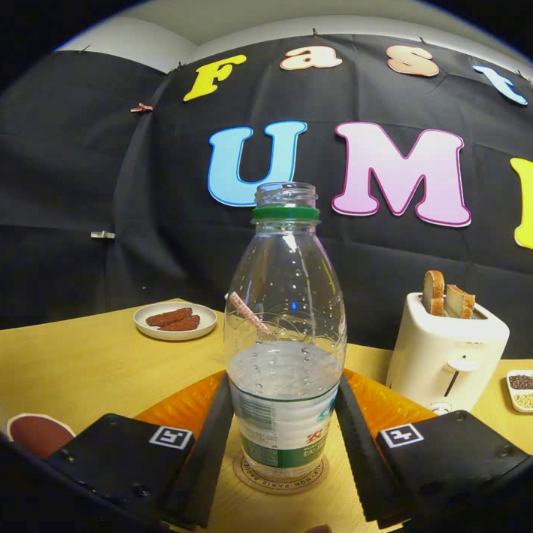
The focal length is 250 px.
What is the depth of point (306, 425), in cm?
9.9
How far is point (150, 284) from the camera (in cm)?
86.7
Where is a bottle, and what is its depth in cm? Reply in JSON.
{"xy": [284, 336], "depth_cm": 9.6}
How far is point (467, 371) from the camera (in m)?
0.167
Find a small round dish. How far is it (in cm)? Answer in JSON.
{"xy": [150, 310], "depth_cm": 57.9}
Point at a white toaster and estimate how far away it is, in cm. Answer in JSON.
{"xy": [448, 351], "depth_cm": 17.8}
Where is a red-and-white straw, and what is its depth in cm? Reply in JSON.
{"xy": [240, 306], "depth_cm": 10.1}
